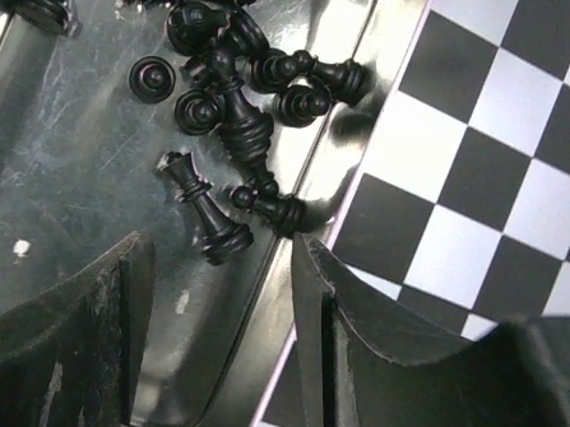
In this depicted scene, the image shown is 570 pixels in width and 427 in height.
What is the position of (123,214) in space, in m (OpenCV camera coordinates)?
(-0.057, 0.000, 0.190)

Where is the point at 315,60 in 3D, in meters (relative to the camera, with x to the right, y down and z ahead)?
(0.010, -0.052, 0.187)

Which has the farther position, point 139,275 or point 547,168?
point 547,168

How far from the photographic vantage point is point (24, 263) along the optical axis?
0.183 metres

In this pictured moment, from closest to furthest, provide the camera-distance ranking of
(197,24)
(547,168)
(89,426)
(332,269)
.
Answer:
(89,426)
(332,269)
(197,24)
(547,168)

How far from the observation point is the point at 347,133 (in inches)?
7.13

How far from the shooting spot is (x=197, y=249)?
0.200 m

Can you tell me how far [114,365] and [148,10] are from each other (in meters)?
0.127

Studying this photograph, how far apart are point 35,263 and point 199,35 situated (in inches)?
3.74

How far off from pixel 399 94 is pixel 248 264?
0.082 m

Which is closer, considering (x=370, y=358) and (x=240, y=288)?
(x=370, y=358)

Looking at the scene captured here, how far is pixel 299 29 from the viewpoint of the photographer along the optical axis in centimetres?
19.7

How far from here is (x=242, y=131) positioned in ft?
0.606

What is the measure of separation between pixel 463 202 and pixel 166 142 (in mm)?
112

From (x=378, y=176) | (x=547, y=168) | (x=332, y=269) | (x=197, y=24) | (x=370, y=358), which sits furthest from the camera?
(x=547, y=168)

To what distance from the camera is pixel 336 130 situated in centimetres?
19.4

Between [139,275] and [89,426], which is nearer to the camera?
[89,426]

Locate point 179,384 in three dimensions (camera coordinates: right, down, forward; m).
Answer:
(-0.039, 0.063, 0.205)

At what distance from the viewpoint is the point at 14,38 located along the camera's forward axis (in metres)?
0.172

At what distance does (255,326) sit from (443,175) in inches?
3.48

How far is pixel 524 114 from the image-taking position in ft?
0.704

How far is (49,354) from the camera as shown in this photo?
0.224 feet

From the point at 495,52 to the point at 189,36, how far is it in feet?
0.373
